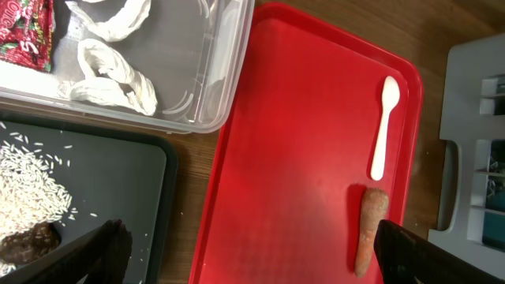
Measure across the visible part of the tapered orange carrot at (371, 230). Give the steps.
Physical size ≈ 11.3 cm
Endpoints: (368, 267), (376, 188)
Size in the image = √((376 − 368)² + (267 − 188)²) = 79 px
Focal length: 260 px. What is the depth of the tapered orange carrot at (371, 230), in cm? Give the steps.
Distance from the camera = focal length × physical size ÷ size in the image = 260 × 11.3 ÷ 79 = 37.2 cm
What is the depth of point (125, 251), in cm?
9.3
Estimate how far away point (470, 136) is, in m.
0.384
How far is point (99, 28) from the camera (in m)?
0.234
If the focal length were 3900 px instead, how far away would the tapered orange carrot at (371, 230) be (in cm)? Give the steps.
Distance from the camera = focal length × physical size ÷ size in the image = 3900 × 11.3 ÷ 79 = 557.8 cm
